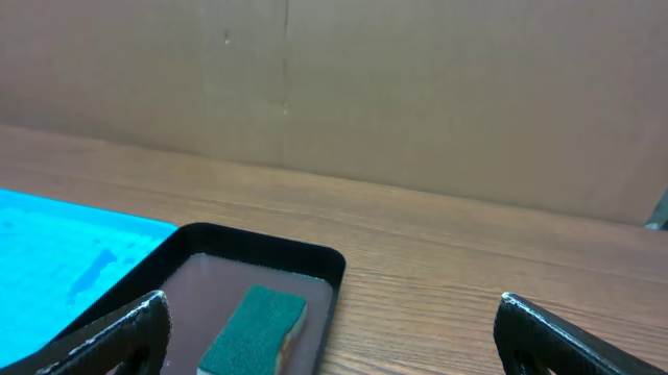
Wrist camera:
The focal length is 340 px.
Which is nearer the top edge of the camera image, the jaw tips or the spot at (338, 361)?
The jaw tips
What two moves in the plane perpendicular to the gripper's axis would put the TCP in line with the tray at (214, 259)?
Left 13.4 cm, down 16.4 cm
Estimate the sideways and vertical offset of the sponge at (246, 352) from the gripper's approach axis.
Left 6.3 cm, down 14.6 cm
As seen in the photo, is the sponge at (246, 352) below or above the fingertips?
Below
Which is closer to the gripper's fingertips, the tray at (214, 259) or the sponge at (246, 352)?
The sponge
